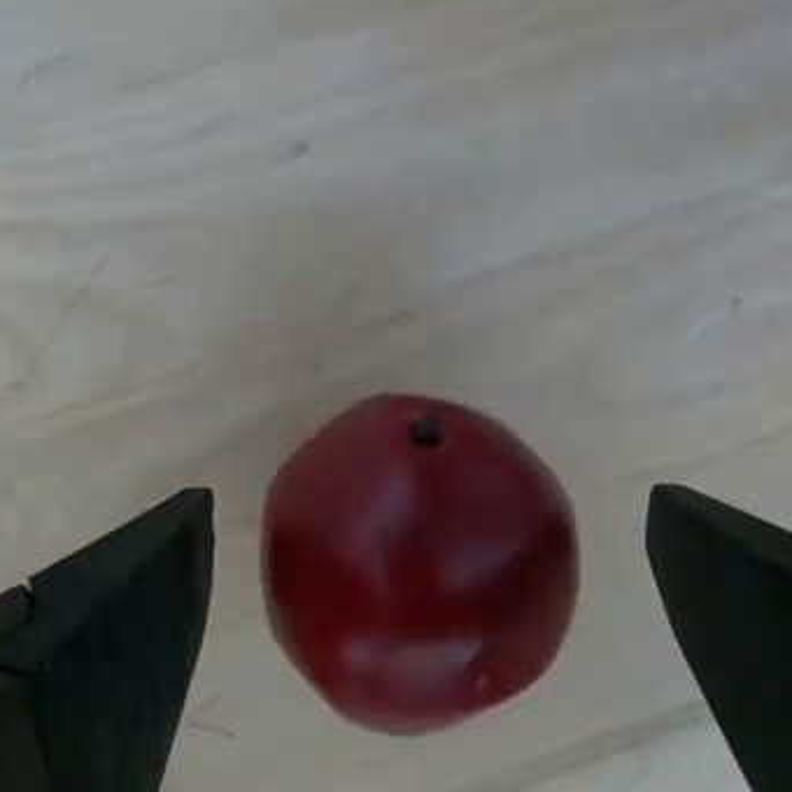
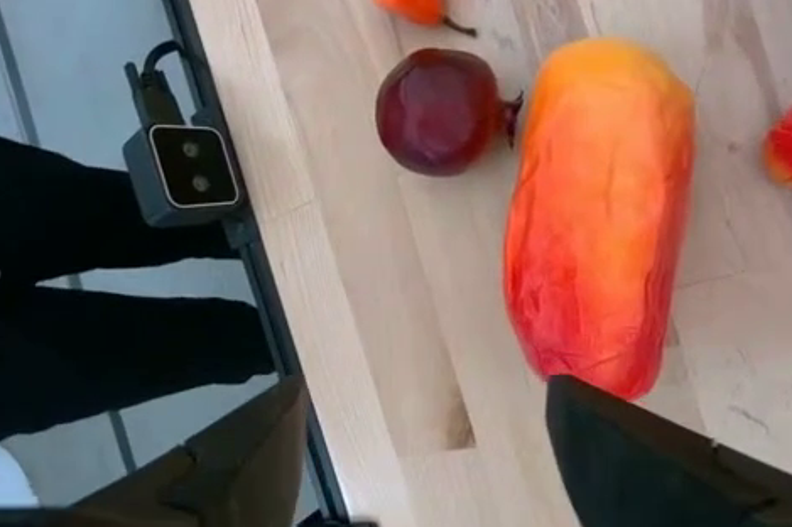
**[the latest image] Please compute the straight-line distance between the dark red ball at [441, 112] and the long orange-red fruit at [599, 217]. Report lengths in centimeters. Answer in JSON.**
{"answer_cm": 7}

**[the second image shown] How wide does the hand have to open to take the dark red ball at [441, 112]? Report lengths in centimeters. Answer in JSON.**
{"answer_cm": 5}

